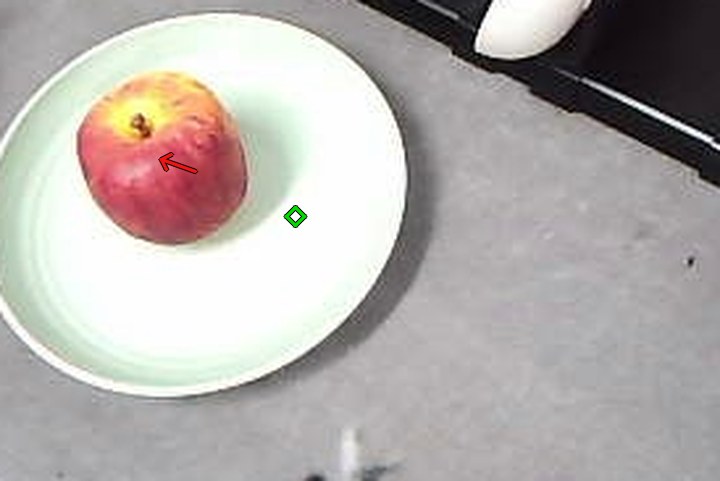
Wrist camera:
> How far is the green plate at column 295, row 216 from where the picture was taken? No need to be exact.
55 cm
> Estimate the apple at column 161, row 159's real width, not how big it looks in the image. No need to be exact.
7 cm
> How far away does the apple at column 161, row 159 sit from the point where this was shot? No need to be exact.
50 cm
